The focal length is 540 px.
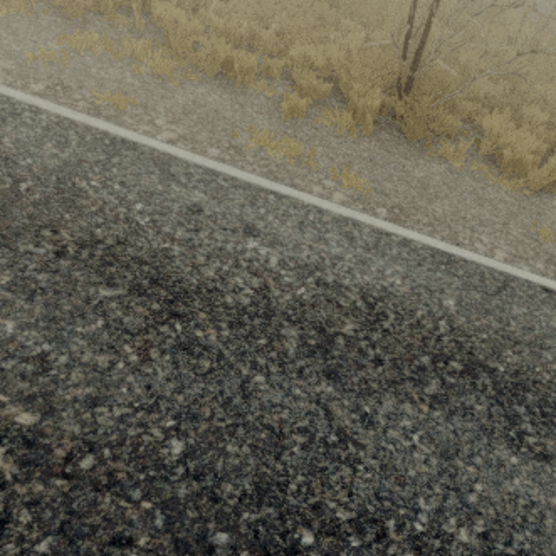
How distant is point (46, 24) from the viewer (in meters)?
7.37

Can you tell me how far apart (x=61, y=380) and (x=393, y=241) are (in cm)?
332

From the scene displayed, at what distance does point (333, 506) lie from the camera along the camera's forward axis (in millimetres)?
3326

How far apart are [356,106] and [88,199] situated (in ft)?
12.7

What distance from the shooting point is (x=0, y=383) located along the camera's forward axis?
356cm

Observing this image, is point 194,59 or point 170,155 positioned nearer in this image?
point 170,155

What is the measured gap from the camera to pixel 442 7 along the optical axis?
11.3 m

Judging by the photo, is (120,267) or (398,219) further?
(398,219)

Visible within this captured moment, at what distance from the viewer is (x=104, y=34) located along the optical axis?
735cm

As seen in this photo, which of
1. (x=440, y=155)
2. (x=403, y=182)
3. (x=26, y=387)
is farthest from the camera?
(x=440, y=155)

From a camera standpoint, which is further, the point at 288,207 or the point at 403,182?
the point at 403,182

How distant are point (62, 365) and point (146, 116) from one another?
3.57 m

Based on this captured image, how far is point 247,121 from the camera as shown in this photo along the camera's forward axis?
680 centimetres

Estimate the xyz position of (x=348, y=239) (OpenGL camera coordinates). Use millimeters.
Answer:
(729, 383, -5319)

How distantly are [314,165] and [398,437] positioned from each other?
3.61 m

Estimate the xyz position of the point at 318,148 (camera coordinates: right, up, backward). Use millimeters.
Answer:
(540, 1608, -6726)

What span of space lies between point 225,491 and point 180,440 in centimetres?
43

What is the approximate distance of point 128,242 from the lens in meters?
4.64

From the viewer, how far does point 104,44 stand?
23.9ft

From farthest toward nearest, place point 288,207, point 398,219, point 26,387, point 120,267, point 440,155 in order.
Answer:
point 440,155, point 398,219, point 288,207, point 120,267, point 26,387

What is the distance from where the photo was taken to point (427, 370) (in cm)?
425

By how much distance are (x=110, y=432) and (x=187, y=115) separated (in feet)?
14.0

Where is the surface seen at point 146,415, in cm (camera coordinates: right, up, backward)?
(-80, -88, -356)
